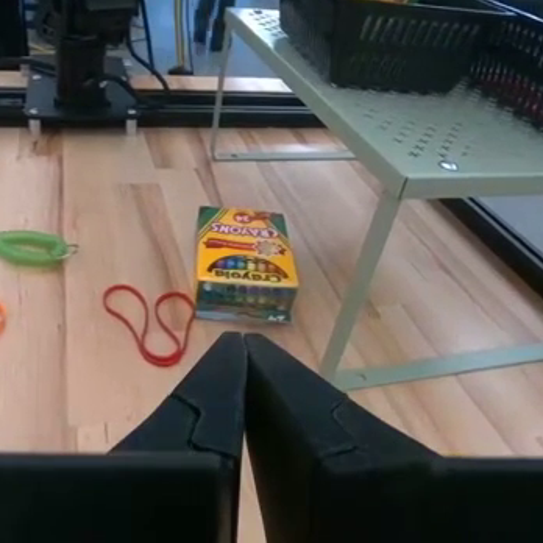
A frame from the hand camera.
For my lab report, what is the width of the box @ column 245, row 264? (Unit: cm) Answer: 7.4 centimeters
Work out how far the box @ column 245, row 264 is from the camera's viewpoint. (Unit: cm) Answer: 37.5 centimeters
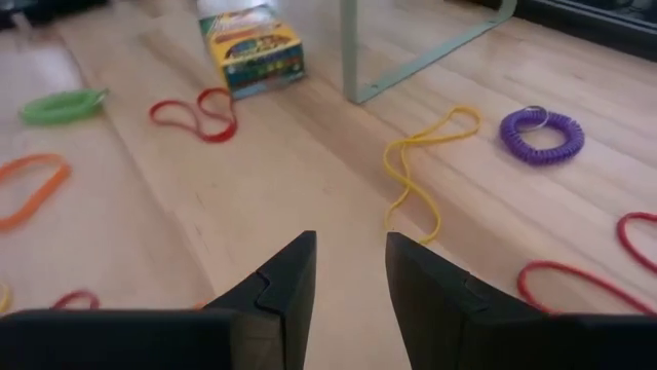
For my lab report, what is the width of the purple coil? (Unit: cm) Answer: 5.2 centimeters
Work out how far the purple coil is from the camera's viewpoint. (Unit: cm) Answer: 23.3 centimeters
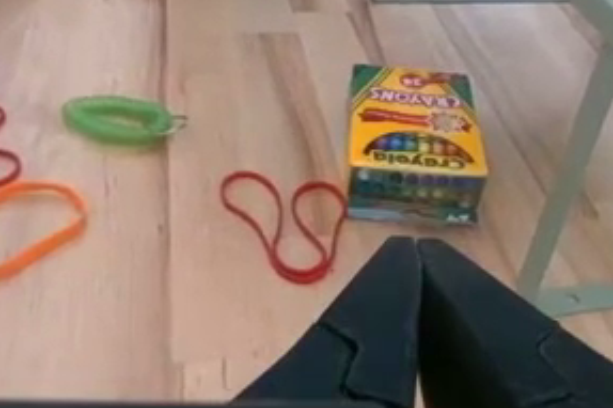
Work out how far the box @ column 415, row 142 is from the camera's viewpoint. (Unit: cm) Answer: 37.6 centimeters
